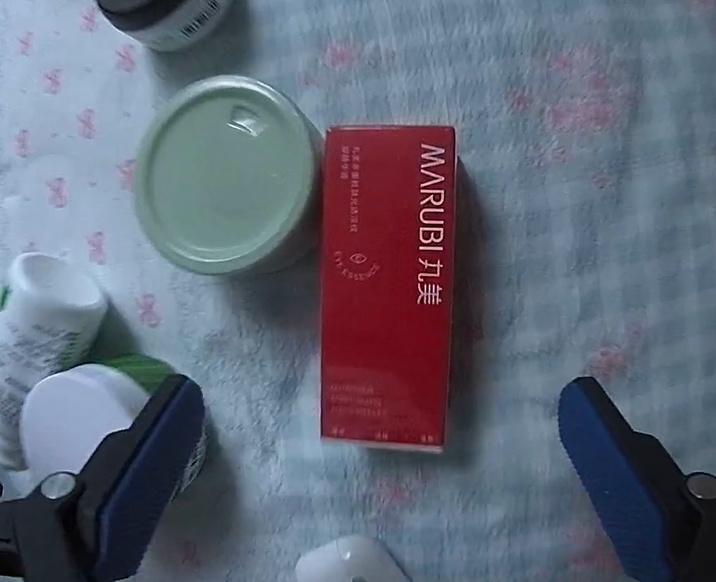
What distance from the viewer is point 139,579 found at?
0.199 meters

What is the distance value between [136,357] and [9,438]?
0.078m

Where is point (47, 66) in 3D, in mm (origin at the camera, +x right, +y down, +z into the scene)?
(-161, -111, 194)

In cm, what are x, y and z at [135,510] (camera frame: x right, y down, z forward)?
(-3.9, 3.9, 7.4)

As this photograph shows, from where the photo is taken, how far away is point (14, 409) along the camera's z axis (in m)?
0.166

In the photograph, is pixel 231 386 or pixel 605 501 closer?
pixel 605 501

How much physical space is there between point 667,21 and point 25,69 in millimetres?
313

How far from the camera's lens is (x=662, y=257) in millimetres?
159

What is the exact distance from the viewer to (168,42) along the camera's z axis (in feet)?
0.564

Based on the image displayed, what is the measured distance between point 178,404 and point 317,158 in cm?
8.5

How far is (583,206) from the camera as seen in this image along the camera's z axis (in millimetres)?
163

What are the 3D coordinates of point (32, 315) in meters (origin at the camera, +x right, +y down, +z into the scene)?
(-0.125, 0.012, 0.159)

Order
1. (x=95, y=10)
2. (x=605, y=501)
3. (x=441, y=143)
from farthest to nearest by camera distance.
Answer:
(x=95, y=10)
(x=441, y=143)
(x=605, y=501)

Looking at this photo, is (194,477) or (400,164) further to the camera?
(194,477)

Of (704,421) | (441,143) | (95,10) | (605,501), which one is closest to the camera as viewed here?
(605,501)

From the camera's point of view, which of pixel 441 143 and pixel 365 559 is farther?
pixel 365 559

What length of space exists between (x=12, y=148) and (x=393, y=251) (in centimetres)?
20.8

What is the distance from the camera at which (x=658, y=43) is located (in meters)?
0.154

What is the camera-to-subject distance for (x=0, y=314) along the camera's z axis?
159 millimetres

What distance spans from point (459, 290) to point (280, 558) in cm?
13.6

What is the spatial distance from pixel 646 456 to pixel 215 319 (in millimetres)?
158

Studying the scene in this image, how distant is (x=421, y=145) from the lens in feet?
0.446

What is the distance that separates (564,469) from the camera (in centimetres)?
16.8
